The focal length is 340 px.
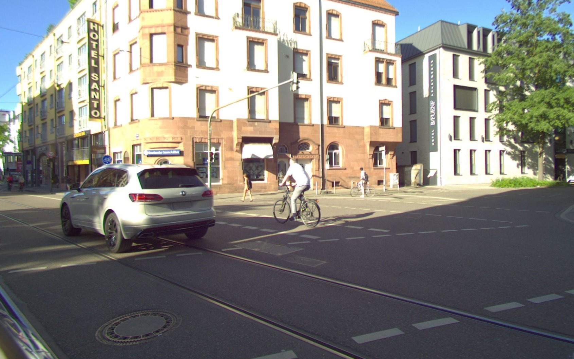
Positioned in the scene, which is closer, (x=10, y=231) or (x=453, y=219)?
(x=10, y=231)

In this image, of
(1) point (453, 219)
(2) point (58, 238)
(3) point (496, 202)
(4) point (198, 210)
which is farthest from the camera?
(3) point (496, 202)

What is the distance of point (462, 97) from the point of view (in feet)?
112

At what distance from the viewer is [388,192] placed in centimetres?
2741

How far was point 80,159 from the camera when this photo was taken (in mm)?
31199

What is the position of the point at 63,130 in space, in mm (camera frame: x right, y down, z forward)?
(-22908, -4897, 35105)

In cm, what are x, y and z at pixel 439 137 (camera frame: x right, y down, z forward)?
(1504, -399, 3305)

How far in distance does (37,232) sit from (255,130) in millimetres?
16136

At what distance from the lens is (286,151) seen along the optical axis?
26.4m

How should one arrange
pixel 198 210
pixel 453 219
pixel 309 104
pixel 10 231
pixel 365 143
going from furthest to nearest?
1. pixel 365 143
2. pixel 309 104
3. pixel 453 219
4. pixel 10 231
5. pixel 198 210

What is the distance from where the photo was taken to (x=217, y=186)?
6.00 m

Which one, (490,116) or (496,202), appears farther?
(490,116)

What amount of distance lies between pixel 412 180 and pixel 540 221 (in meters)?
22.1

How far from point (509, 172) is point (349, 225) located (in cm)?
3537

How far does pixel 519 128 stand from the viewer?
1339 inches

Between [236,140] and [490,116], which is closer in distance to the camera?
[236,140]

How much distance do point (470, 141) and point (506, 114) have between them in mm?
3952

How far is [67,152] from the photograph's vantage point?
34988 mm

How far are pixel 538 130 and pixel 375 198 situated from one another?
17.6 m

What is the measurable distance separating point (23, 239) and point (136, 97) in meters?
18.3

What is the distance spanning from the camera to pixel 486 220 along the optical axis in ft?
36.0

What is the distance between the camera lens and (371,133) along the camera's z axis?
28.5 metres

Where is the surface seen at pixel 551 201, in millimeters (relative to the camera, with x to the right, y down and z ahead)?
(14587, 1188, 18376)
